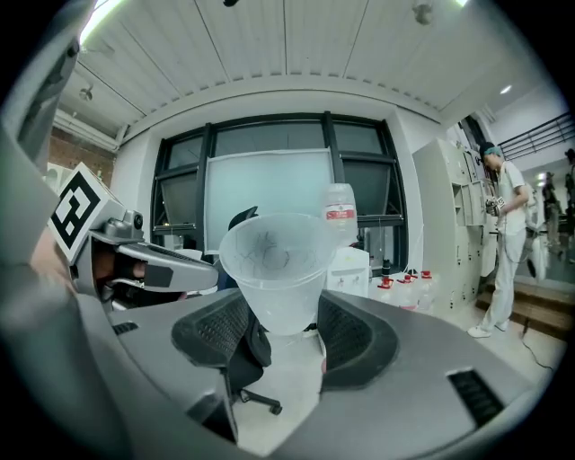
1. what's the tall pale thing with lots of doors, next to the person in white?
a set of lockers
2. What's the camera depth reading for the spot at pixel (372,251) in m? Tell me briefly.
1.73 metres.
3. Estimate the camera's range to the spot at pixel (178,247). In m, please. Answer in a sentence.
The spot at pixel (178,247) sits about 1.64 metres away.
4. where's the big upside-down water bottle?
it's on top of the white water dispenser, in front of the window.
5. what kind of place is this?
an indoor room, like an office or workspace
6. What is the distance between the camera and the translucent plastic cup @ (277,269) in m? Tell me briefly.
About 0.10 metres from the camera.
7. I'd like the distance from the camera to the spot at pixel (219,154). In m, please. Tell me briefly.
Estimated at 1.68 metres.
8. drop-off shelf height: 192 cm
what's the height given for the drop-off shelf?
the drop-off shelf height is given as 192 cm.
